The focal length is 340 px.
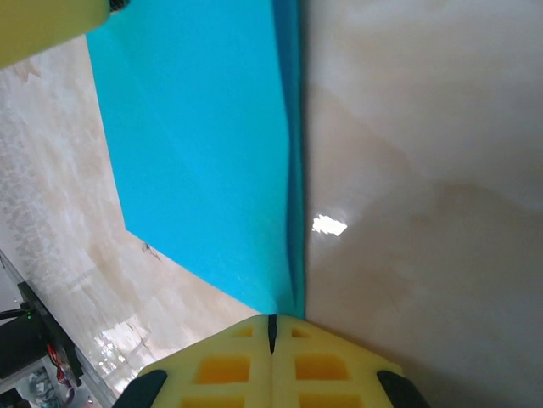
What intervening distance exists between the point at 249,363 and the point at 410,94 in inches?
2.31

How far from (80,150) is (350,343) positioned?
5.92 inches

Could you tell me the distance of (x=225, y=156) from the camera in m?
0.086

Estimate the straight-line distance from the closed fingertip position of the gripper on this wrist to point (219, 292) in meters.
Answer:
0.027

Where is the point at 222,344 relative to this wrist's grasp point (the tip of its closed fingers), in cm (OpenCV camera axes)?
(-1.1, -0.5, -2.0)

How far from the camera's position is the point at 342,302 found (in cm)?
7.6

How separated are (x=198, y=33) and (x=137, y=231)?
0.090m

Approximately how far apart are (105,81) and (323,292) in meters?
0.103

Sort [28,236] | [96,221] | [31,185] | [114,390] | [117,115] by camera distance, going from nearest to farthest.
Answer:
1. [117,115]
2. [96,221]
3. [31,185]
4. [114,390]
5. [28,236]

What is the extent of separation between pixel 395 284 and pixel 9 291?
32.51 inches

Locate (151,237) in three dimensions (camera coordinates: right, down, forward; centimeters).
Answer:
(-4.8, 1.2, 13.3)

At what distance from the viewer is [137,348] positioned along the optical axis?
20.2 cm

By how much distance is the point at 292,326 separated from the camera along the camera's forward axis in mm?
82

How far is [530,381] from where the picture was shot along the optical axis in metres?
0.054

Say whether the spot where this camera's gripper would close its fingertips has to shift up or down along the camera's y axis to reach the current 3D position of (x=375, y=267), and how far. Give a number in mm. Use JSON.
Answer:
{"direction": "up", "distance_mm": 23}

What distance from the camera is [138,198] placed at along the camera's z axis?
0.426ft

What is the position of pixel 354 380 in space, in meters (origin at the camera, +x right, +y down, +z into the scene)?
(0.015, 0.031, 0.060)

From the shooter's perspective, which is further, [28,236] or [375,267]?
[28,236]

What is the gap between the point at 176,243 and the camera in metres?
0.120

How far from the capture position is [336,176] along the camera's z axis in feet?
0.218

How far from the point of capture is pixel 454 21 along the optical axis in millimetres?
45

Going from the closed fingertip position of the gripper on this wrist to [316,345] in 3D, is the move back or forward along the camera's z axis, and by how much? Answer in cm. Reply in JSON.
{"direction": "back", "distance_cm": 2.0}

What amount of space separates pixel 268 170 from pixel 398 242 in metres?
0.033

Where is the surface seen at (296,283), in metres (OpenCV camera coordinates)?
(0.006, 0.019, 0.084)

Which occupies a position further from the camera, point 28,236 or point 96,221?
point 28,236

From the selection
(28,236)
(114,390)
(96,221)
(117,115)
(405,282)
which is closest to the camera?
(405,282)
